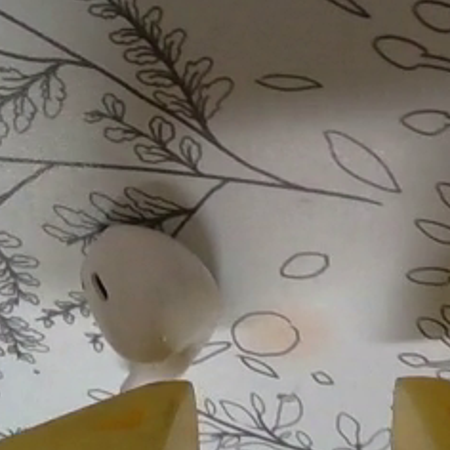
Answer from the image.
Question: Please work out how wide the small white earbud is.
(A) 1.6 cm
(B) 3.4 cm
Answer: (A) 1.6 cm

Question: Quick one: depth of the small white earbud?
(A) 9.0 cm
(B) 14.4 cm
(C) 22.8 cm
Answer: (A) 9.0 cm

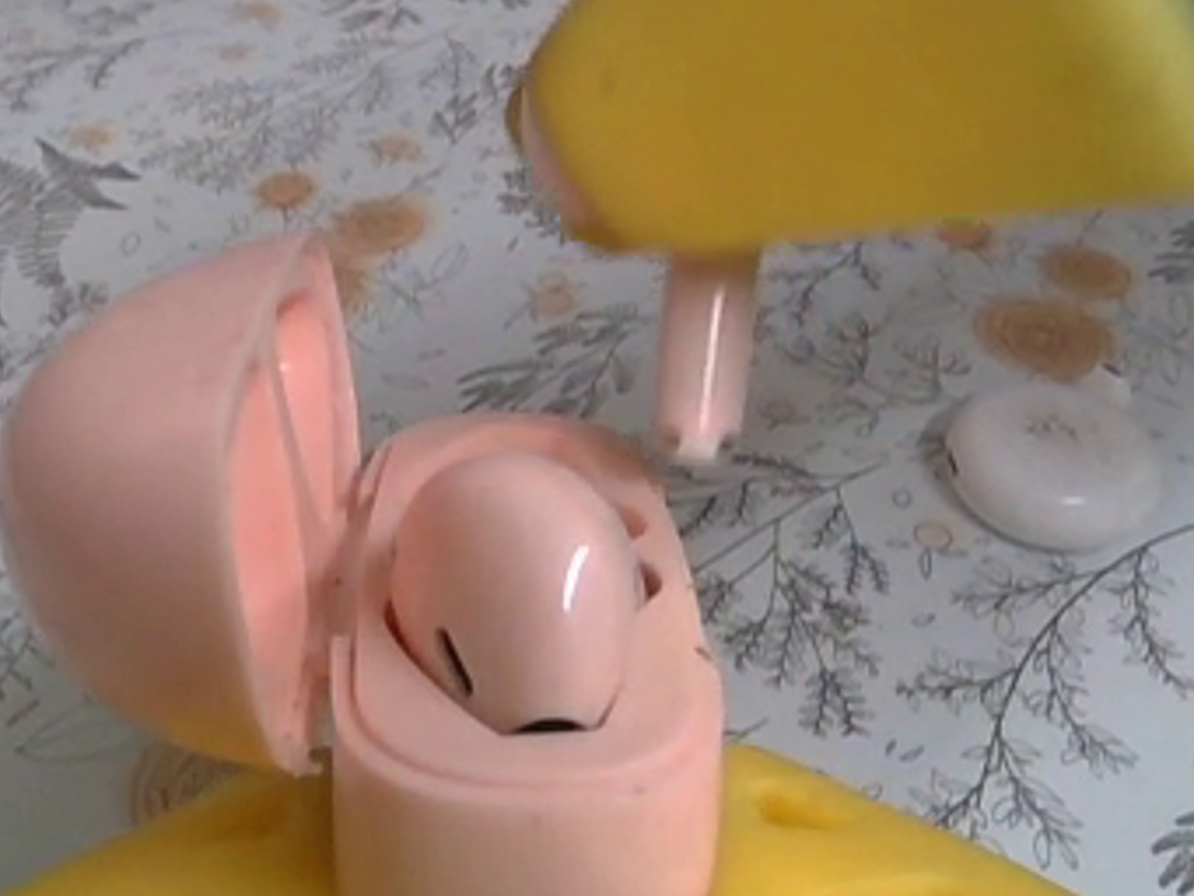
Question: Please work out how wide the white earbud at (1055, 467) is.
(A) 1.3 cm
(B) 4.8 cm
(C) 2.4 cm
(D) 0.6 cm
Answer: (B) 4.8 cm

Question: Quick one: depth of the pink earbud at (519, 589)?
(A) 4.6 cm
(B) 13.6 cm
(C) 6.6 cm
(D) 9.5 cm
Answer: (C) 6.6 cm

